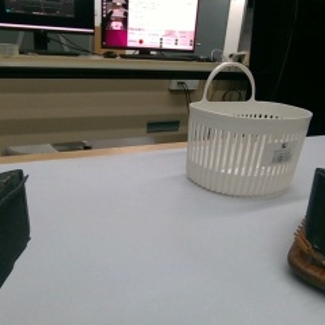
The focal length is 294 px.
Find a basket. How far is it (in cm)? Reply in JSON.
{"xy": [248, 147], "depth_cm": 33.4}
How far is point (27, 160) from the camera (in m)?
0.509
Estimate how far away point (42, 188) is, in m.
0.359
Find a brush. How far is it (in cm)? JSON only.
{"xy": [321, 267], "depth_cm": 22.1}
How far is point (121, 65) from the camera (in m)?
1.460
